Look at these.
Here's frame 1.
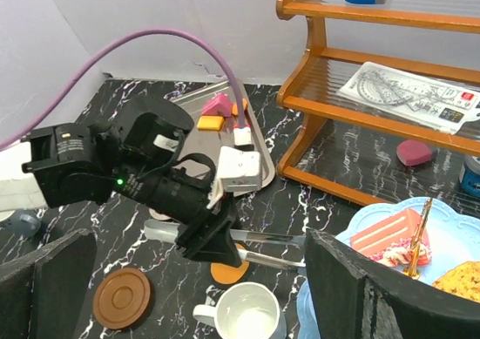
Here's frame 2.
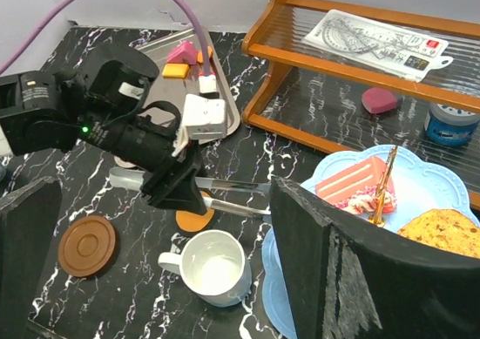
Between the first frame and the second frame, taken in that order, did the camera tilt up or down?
down
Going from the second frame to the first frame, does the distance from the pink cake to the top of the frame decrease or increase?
increase
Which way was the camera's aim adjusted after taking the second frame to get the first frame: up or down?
up
